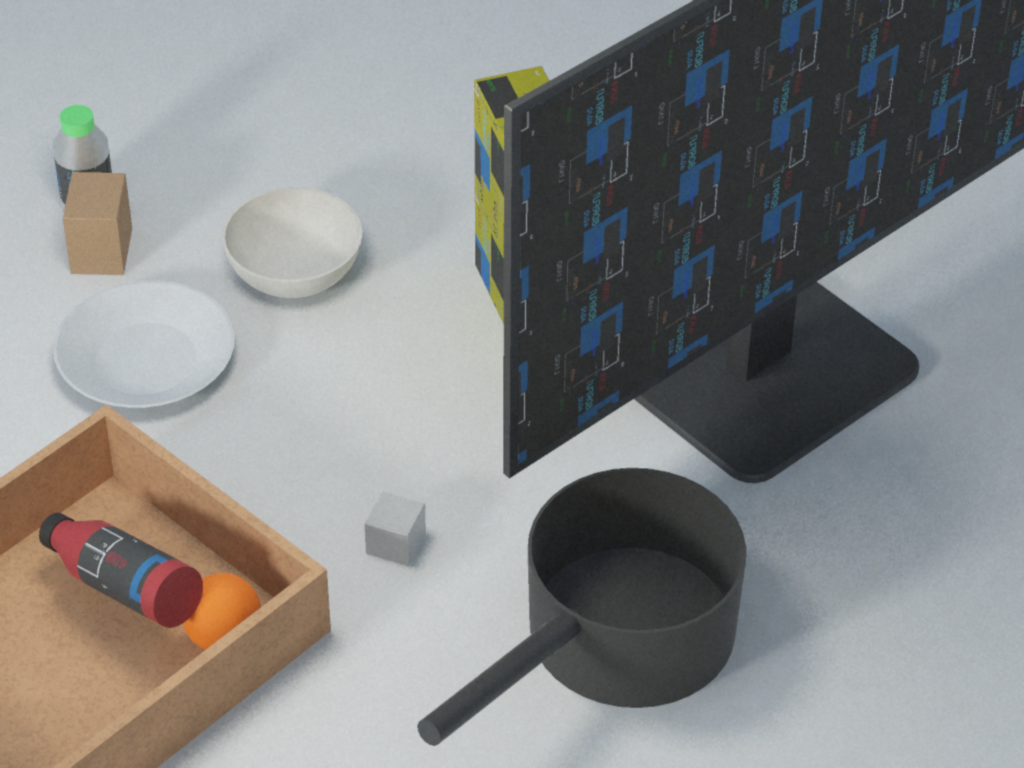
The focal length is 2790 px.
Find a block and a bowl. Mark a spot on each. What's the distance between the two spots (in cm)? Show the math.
Block: at (395, 528), depth ≈ 225.2 cm
Bowl: at (292, 241), depth ≈ 253.6 cm
Offset in the image plane ≈ 26.8 cm
Depth offset = 253.6 − 225.2 = 28.4 cm
Distance = √(offset in the image plane² + depth offset²) = √(26.8² + 28.4²) = 39.0 cm
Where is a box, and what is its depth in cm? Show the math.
Location: (97, 223)
Edge pixels: (98, 173), (98, 274)
Size in the image = 274 − 173 = 101 px
True size ≈ 9.0 cm
Depth = focal length × true size ÷ size in the image = 2790 × 9.0 ÷ 101 = 248.6 cm
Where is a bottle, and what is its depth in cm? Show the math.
Location: (125, 568)
Edge pixels: (104, 594), (135, 537)
Size in the image = √((135 − 104)² + (594 − 537)²) = 65 px
True size ≈ 5.0 cm
Depth = focal length × true size ÷ size in the image = 2790 × 5.0 ÷ 65 = 214.6 cm
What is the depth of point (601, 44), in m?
2.747
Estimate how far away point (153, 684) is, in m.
2.183
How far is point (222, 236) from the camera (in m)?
2.479
